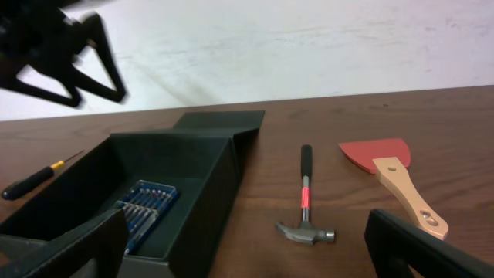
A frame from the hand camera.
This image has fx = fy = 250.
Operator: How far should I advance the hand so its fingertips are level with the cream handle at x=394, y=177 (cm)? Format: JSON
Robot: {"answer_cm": 19.6}
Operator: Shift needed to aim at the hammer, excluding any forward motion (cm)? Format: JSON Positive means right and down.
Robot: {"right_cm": 6.7, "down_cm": 13.5}
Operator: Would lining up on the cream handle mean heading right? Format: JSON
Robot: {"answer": true}
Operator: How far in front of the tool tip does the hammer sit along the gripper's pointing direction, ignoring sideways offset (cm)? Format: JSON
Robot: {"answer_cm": 12.9}
